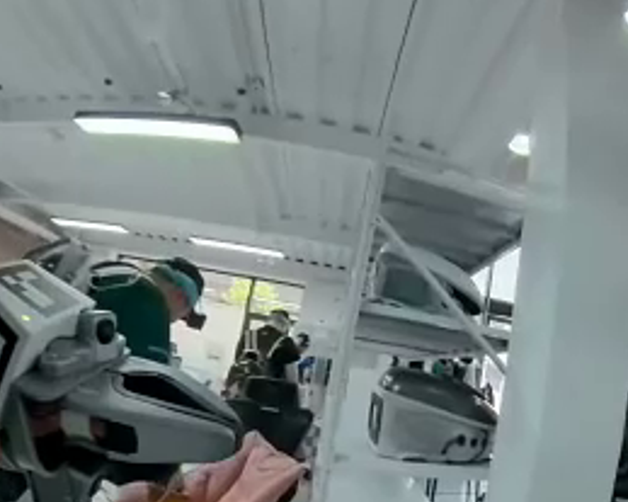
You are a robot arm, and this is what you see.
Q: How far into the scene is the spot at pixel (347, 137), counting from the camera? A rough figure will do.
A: Approximately 2.8 meters
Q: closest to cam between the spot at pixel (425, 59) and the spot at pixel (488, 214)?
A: The spot at pixel (488, 214)
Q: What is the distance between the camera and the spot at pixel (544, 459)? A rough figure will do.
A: Approximately 0.6 meters
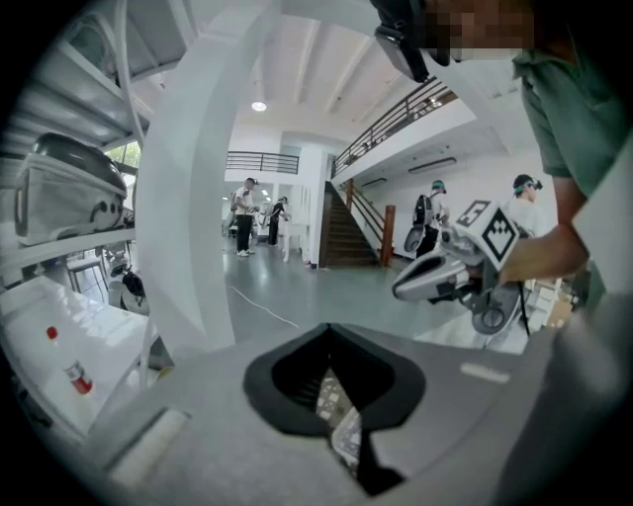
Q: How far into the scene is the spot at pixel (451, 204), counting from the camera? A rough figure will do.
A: Approximately 2.6 meters
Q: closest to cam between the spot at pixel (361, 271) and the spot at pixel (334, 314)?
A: The spot at pixel (334, 314)
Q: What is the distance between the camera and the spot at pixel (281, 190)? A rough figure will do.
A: Approximately 5.8 meters
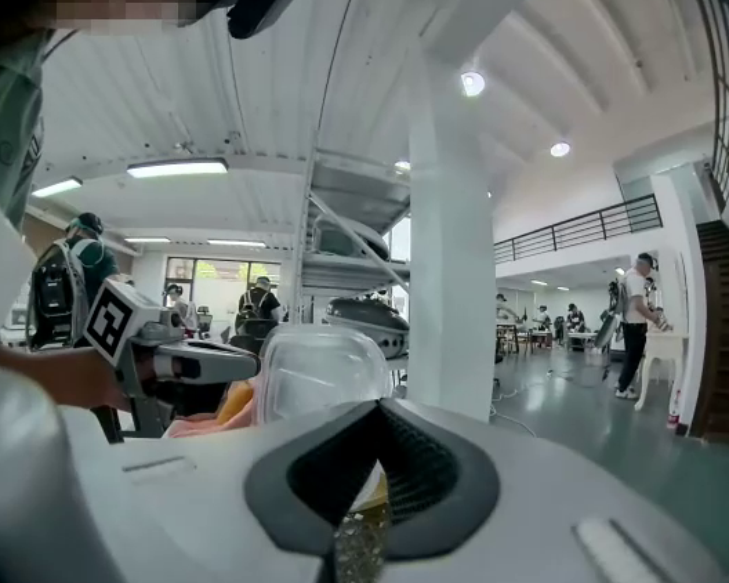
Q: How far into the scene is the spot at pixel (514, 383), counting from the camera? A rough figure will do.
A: Approximately 2.4 meters
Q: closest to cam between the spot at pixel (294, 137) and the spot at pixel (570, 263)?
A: The spot at pixel (294, 137)
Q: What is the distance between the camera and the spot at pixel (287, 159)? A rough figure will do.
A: Approximately 2.2 meters
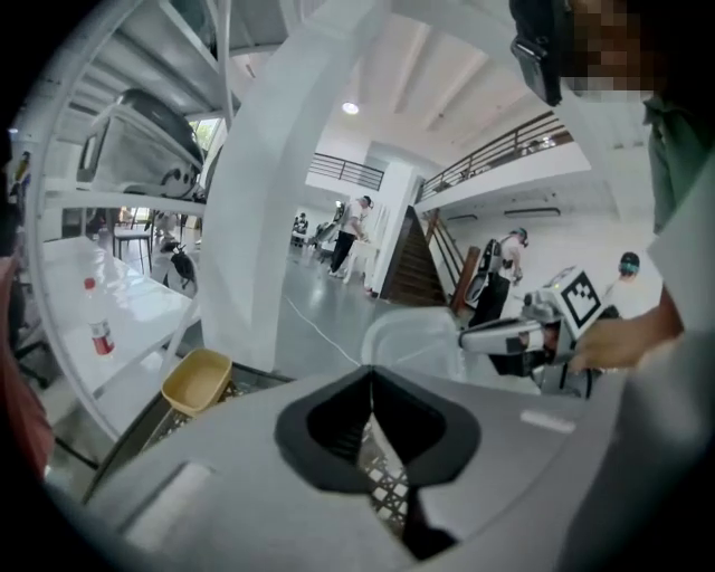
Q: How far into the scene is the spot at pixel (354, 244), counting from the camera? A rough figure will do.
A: Approximately 2.9 meters
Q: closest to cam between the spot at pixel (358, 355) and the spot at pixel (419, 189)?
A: The spot at pixel (358, 355)
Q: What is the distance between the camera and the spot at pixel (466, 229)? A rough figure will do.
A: Approximately 4.5 meters
